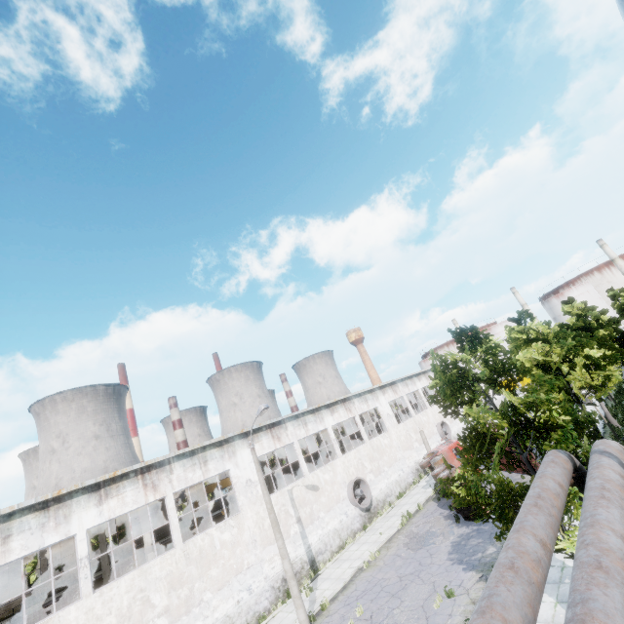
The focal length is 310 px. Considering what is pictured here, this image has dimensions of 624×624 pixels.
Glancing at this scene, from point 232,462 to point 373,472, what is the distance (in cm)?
1396

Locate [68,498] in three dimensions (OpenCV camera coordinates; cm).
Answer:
(-1176, 902, 1508)

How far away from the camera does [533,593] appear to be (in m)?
4.04

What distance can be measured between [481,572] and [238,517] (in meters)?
13.3

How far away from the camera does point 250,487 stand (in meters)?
20.7

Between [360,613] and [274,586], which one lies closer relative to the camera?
[360,613]

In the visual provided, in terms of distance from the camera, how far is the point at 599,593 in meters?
3.34

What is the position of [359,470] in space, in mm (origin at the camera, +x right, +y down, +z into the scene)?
(4142, 13878, 27328)

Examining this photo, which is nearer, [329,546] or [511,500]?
[511,500]

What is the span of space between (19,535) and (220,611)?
34.2 ft

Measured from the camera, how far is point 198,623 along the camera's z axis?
51.6ft

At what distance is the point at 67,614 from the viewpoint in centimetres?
1328

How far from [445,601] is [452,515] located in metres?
8.57

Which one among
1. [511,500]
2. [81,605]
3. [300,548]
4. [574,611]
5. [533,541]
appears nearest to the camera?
[574,611]

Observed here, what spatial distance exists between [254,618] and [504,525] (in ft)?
53.3

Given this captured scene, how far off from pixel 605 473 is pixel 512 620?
381cm

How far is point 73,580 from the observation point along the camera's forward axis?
85.3 feet

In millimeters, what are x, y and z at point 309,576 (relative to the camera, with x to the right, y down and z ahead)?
(-155, 16863, 19875)

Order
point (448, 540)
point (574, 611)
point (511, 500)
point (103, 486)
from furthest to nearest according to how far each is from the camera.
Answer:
1. point (448, 540)
2. point (103, 486)
3. point (511, 500)
4. point (574, 611)

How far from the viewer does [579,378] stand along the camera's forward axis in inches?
714

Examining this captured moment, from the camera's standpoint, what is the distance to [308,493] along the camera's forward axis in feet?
75.9

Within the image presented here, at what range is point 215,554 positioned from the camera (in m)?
17.7

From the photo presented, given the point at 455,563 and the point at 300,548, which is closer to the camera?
the point at 455,563
